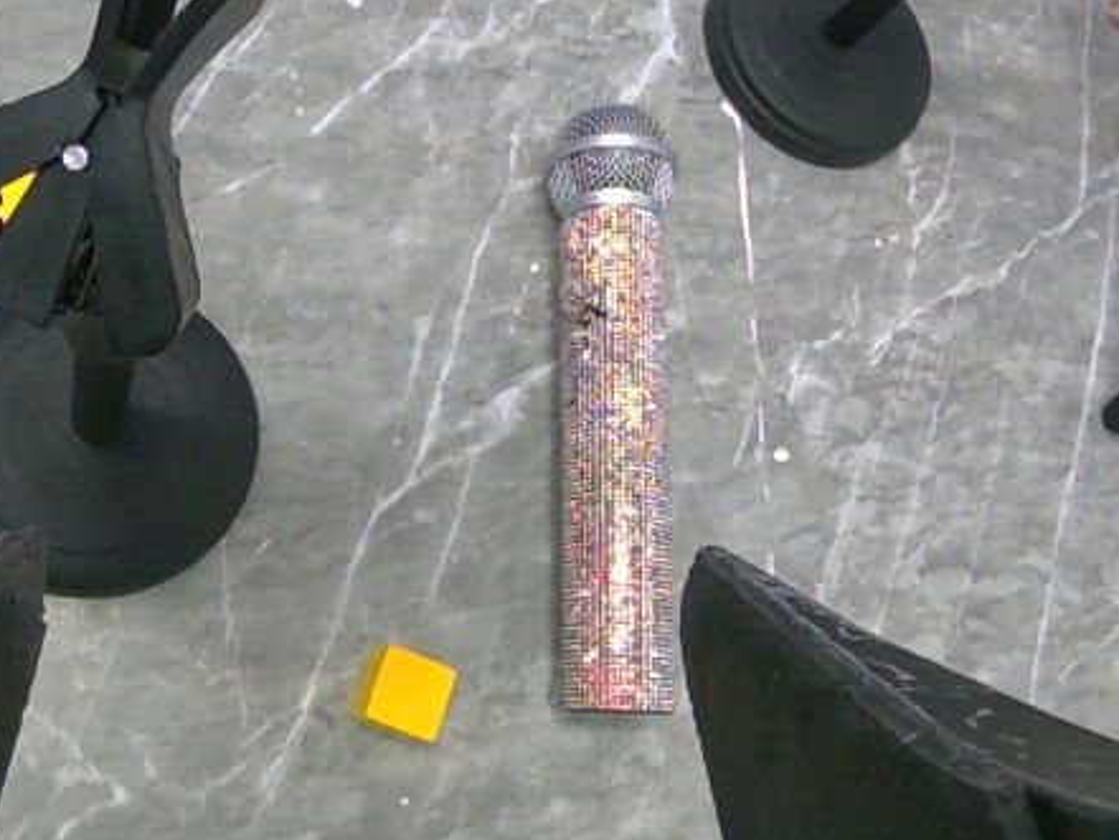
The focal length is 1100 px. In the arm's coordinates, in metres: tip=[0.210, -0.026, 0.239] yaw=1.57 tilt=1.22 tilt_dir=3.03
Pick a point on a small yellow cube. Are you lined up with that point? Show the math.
Small yellow cube: at (404, 689)
Where the gripper would land if it went straight down: (181, 687)
Offset right in the image ≈ 0.069 m
Offset up in the image ≈ 0.000 m
Image right, in the arm's axes = (cos(yaw), sin(yaw)) = (cos(1.57), sin(1.57)) = (0.001, 1.000)
Image up, in the arm's axes = (-sin(yaw), cos(yaw)) = (-1.000, 0.001)
Move = offset right · image right + offset up · image up = 0.069 · (0.001, 1.000) + 0.000 · (-1.000, 0.001) = (0.000, 0.069) m
New position = tip + move = (0.210, -0.026) + (0.000, 0.069) = (0.210, 0.043) m
Length of the move = √(0.000² + 0.069²) = 0.069 m
Lined up (within 0.02 m)? 0.069 ≥ 0.02, so no
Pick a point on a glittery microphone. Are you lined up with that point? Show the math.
Glittery microphone: at (612, 166)
Where the gripper would land if it went straight down: (181, 687)
Offset right in the image ≈ 0.140 m
Offset up in the image ≈ 0.190 m
Image right, in the arm's axes = (cos(yaw), sin(yaw)) = (cos(1.57), sin(1.57)) = (0.001, 1.000)
Image up, in the arm's axes = (-sin(yaw), cos(yaw)) = (-1.000, 0.001)
Move = offset right · image right + offset up · image up = 0.140 · (0.001, 1.000) + 0.190 · (-1.000, 0.001) = (-0.190, 0.140) m
New position = tip + move = (0.210, -0.026) + (-0.190, 0.140) = (0.020, 0.114) m
Length of the move = √((-0.190)² + 0.140²) = 0.236 m
Lined up (within 0.02 m)? 0.236 ≥ 0.02, so no
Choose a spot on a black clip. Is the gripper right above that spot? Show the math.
Black clip: at (46, 173)
Where the gripper would land if it went straight down: (181, 687)
Offset right in the image ≈ -0.048 m
Offset up in the image ≈ 0.060 m
Image right, in the arm's axes = (cos(yaw), sin(yaw)) = (cos(1.57), sin(1.57)) = (0.001, 1.000)
Image up, in the arm's axes = (-sin(yaw), cos(yaw)) = (-1.000, 0.001)
Move = offset right · image right + offset up · image up = -0.048 · (0.001, 1.000) + 0.060 · (-1.000, 0.001) = (-0.060, -0.048) m
New position = tip + move = (0.210, -0.026) + (-0.060, -0.048) = (0.150, -0.074) m
Length of the move = √((-0.060)² + (-0.048)²) = 0.077 m
Lined up (within 0.02 m)? 0.077 ≥ 0.02, so no
